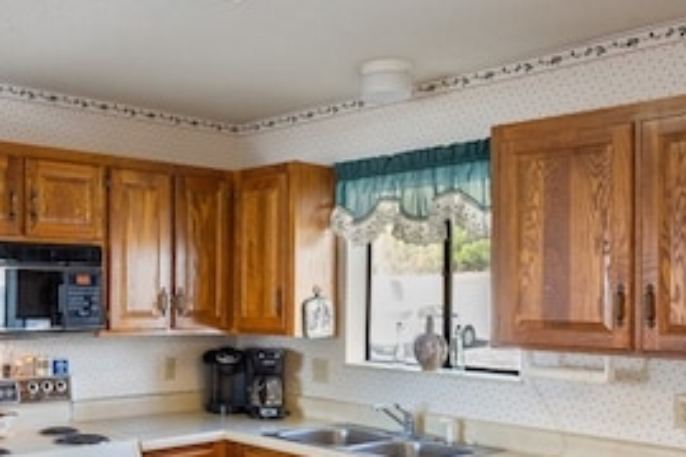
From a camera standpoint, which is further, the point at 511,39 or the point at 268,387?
the point at 268,387

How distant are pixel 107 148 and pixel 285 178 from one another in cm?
91

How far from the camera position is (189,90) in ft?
12.6

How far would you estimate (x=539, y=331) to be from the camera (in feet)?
9.73

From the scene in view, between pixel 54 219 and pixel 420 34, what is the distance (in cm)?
163

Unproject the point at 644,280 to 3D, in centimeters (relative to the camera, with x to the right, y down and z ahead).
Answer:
(91, 18, 275)

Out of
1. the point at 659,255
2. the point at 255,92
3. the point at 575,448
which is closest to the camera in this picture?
the point at 659,255

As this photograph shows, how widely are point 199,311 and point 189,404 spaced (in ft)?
1.94

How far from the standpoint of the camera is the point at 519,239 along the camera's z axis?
3.04 m

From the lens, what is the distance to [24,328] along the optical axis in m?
3.23

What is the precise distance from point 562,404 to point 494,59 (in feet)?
4.50

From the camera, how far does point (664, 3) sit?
298 cm

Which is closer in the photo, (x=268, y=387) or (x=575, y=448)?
(x=575, y=448)

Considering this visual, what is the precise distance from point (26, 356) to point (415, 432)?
177cm

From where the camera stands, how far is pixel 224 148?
182 inches

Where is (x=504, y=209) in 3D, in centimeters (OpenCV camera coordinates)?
(55, -5, 310)

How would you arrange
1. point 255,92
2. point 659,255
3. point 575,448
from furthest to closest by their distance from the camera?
point 255,92 → point 575,448 → point 659,255

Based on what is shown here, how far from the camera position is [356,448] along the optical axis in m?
3.51

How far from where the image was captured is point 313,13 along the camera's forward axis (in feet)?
9.55

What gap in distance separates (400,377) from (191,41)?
68.4 inches

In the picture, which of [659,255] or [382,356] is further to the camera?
[382,356]

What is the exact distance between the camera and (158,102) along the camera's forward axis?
4068 millimetres

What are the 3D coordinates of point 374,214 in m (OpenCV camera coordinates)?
(0.13, -0.05, 3.89)
